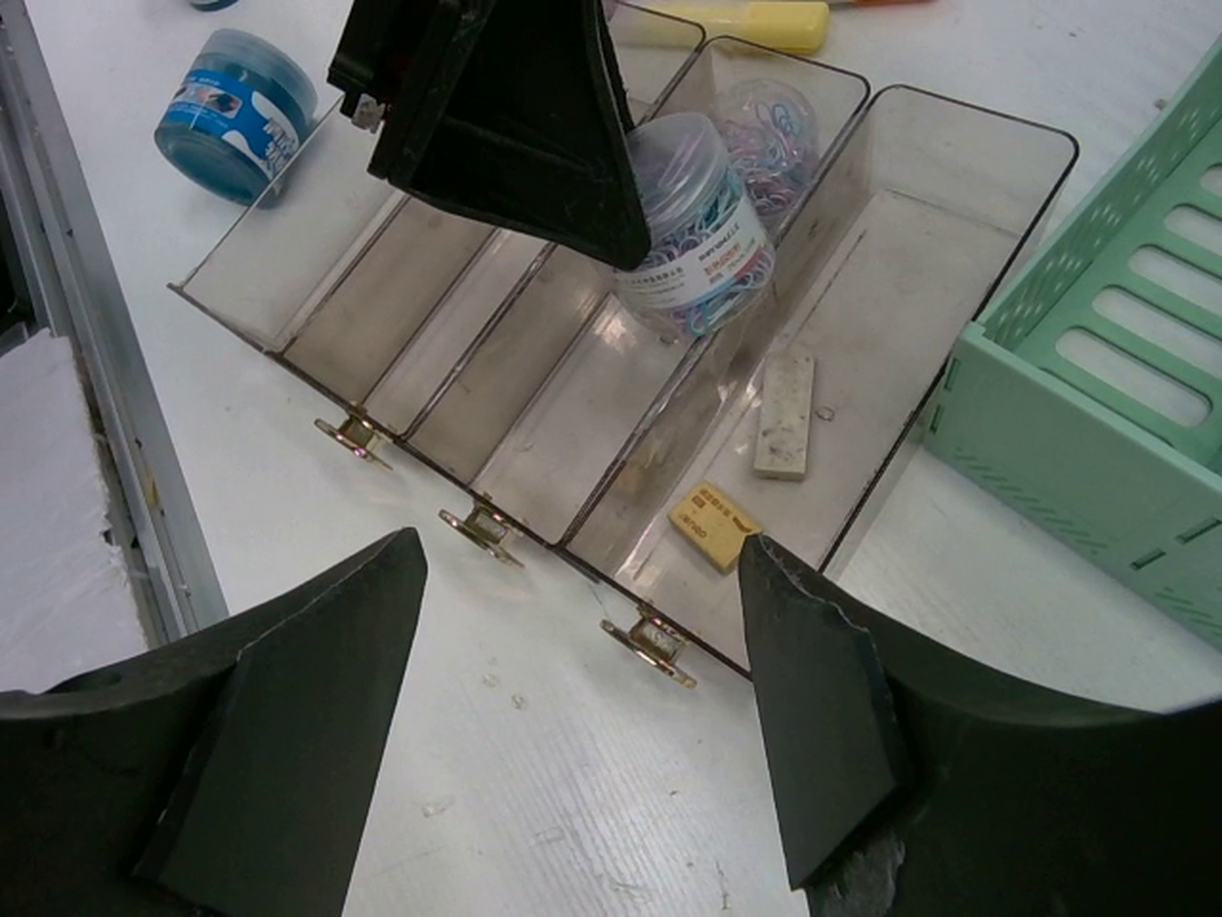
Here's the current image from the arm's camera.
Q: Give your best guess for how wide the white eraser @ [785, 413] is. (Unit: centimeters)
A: 2.1 cm
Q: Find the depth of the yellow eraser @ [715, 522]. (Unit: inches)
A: 11.6 in
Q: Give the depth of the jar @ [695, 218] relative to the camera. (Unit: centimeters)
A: 23.9 cm
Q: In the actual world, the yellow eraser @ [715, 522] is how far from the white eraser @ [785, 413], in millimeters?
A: 54 mm
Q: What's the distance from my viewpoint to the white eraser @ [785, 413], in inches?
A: 12.0 in
